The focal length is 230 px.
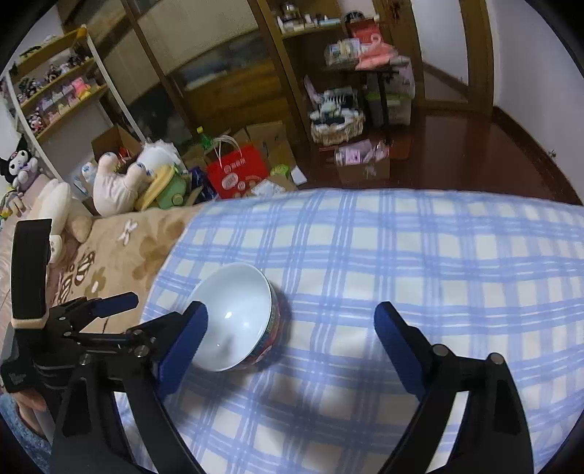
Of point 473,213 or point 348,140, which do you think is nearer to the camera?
point 473,213

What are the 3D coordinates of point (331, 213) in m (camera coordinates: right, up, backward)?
(0.050, 0.035, -0.273)

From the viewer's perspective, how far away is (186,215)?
1.280ft

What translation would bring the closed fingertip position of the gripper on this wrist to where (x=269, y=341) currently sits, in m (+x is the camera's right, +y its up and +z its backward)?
(-0.020, -0.047, -0.045)

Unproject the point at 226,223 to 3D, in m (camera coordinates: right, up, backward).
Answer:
(-0.100, 0.028, -0.336)

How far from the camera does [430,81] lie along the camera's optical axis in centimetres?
113.5

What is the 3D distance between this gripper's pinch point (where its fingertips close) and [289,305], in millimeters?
99

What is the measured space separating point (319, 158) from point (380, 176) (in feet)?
1.097

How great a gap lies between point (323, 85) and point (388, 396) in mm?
1379

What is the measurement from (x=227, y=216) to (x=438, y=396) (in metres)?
0.346

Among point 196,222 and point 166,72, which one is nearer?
point 196,222

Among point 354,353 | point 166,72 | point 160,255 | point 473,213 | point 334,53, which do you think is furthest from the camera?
point 166,72

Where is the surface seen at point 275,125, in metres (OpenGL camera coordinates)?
(-0.078, 0.562, -0.980)

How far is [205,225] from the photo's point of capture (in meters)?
0.353

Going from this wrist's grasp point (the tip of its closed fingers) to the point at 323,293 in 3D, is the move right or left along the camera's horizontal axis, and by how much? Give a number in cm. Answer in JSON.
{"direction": "right", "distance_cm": 3.0}

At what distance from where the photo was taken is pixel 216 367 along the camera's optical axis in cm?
16.6

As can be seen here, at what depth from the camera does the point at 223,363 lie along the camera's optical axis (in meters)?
0.189

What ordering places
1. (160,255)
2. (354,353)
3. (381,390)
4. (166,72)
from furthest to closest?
(166,72) > (160,255) > (354,353) > (381,390)

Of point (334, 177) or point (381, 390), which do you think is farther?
point (334, 177)

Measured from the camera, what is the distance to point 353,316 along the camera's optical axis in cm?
19.1

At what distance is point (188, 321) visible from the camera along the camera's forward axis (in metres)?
0.091

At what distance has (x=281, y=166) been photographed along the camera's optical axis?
970mm

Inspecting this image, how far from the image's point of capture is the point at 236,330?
0.227 metres

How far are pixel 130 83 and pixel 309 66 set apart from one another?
1184 millimetres

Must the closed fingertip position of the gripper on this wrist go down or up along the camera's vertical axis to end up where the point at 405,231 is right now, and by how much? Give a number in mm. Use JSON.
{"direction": "up", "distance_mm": 48}

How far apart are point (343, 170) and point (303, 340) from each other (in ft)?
2.814

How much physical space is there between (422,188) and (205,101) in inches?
50.60
